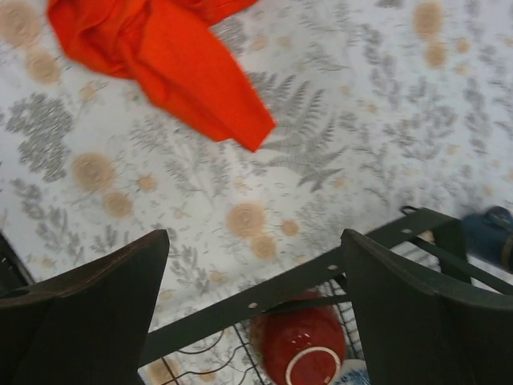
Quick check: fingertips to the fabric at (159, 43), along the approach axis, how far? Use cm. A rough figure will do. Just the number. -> 20
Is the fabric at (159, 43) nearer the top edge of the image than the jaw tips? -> yes
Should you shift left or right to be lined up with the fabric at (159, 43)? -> left
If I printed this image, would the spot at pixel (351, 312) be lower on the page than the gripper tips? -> yes
